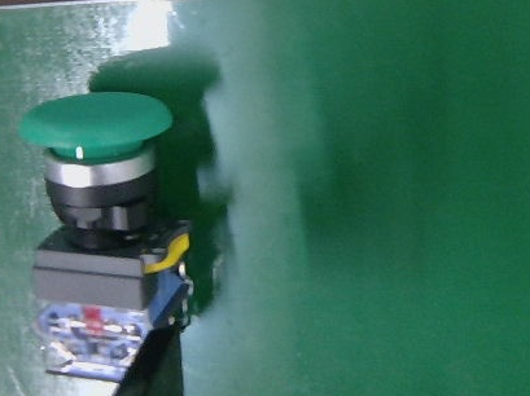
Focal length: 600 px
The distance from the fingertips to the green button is 0.089 meters.
